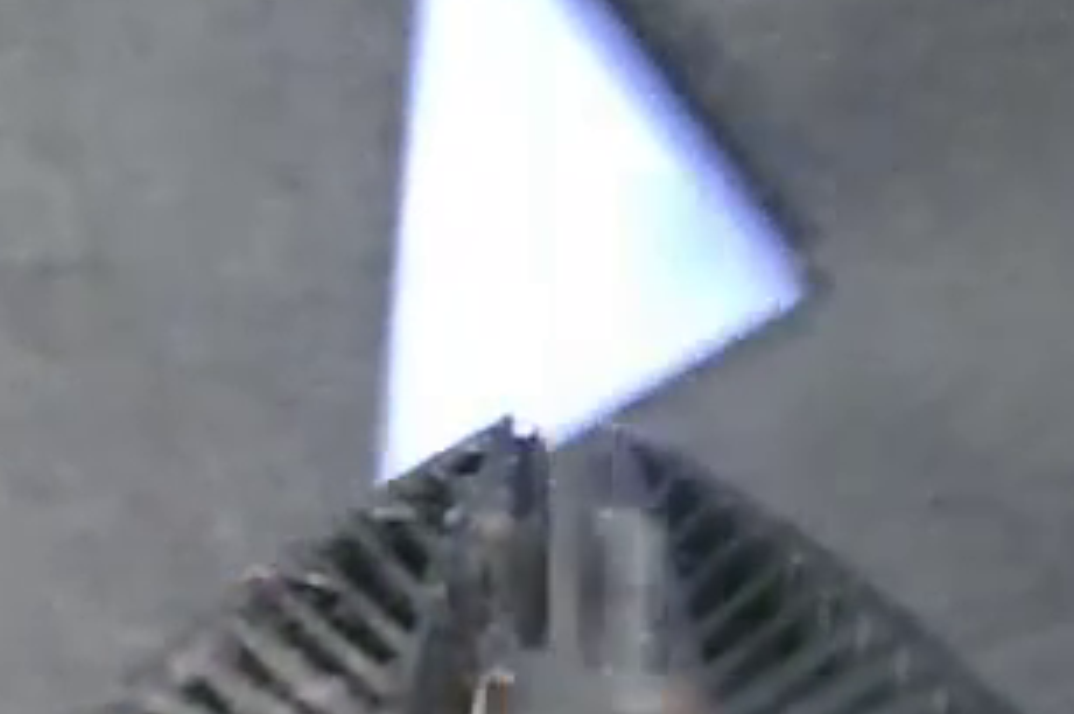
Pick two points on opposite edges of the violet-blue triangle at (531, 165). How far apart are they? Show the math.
True span ≈ 3.3 cm
Edges: (398, 155), (744, 182)
Span in pixels = sqrt((744 - 398)^2 + (182 - 155)^2) = 347 px
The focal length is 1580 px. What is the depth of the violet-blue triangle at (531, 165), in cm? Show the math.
Depth = focal length * true span / span in pixels = 1580 * 3.3 / 347 = 15.0 cm
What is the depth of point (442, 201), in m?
0.15
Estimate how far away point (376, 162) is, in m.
0.15
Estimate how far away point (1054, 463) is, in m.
0.16
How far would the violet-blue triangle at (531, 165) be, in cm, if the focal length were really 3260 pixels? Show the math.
Depth = focal length * true span / span in pixels = 3260 * 3.3 / 347 = 31.0 cm
